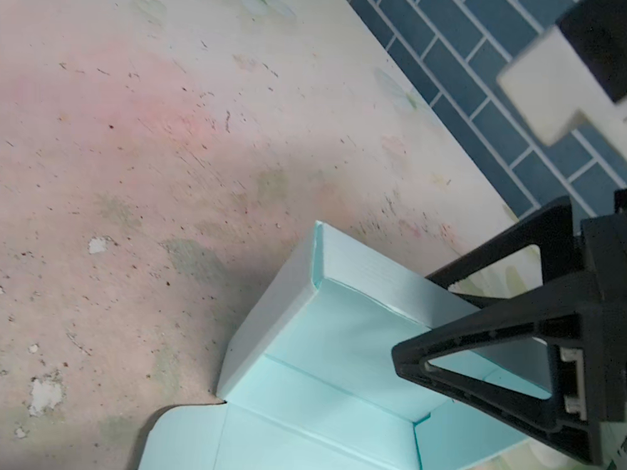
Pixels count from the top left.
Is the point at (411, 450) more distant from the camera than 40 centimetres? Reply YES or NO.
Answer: NO
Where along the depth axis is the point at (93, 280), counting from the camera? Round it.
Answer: It's roughly 23 centimetres from the lens.
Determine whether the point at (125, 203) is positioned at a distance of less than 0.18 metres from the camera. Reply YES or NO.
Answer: NO
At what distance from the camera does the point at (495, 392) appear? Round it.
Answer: That's 18 centimetres.
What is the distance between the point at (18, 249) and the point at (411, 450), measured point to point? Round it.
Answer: I get 27 centimetres.
